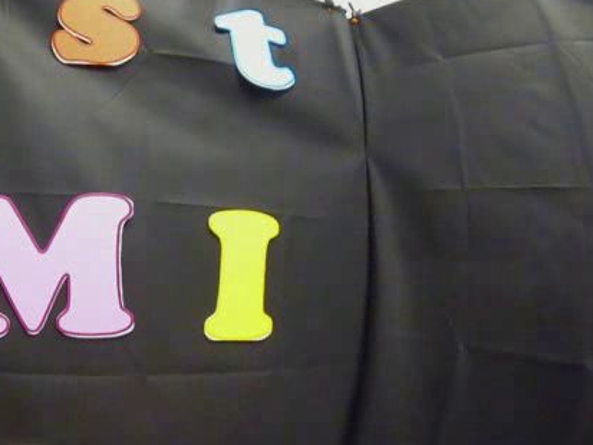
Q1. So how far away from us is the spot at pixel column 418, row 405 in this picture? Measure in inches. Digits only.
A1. 39.4

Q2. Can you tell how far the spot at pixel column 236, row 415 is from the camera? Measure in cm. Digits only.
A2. 93.3

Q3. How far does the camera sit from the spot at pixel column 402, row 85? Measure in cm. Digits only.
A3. 121.5

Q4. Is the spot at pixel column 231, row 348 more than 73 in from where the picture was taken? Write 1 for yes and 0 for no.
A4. 0

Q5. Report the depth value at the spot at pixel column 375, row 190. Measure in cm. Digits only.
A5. 122.0

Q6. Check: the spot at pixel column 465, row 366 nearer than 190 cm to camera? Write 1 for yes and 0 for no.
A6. 1

